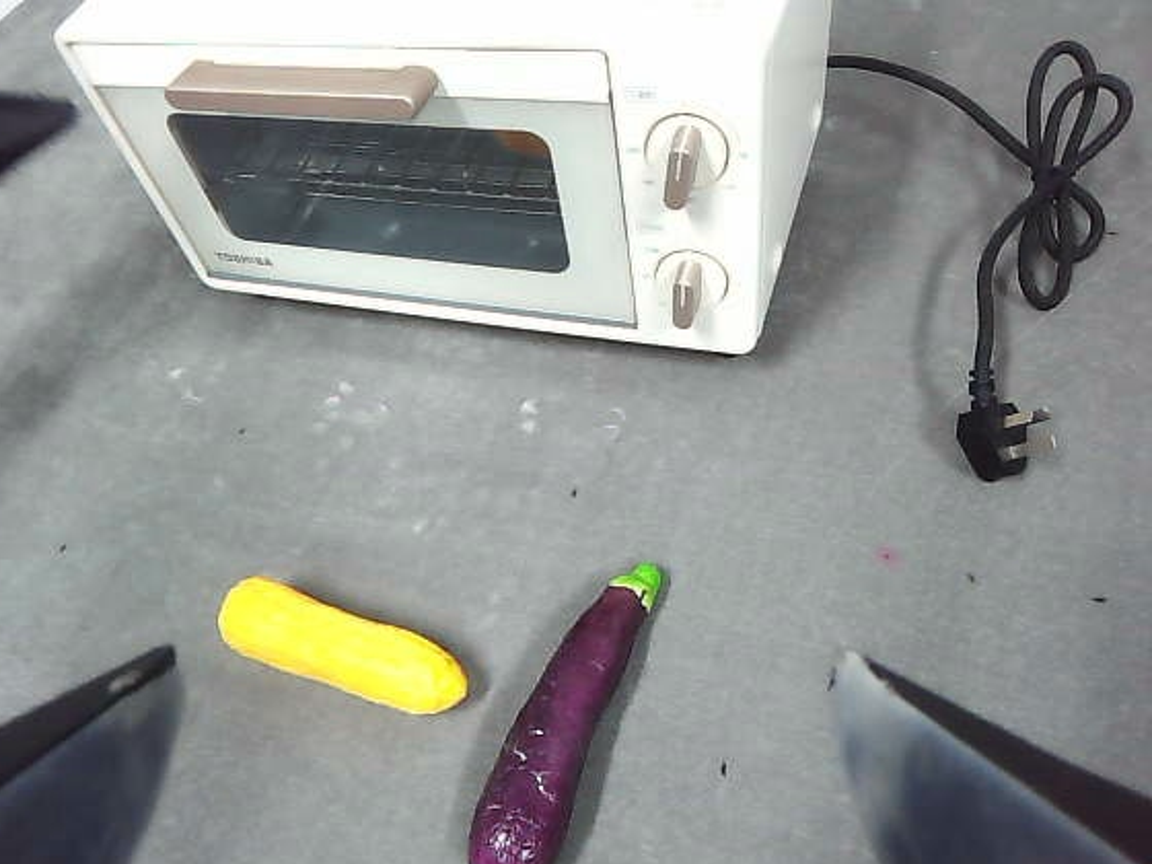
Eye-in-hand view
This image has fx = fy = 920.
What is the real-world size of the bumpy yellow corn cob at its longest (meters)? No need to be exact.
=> Roughly 0.13m
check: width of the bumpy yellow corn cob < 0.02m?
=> Nope
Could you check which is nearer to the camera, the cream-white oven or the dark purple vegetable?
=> The dark purple vegetable
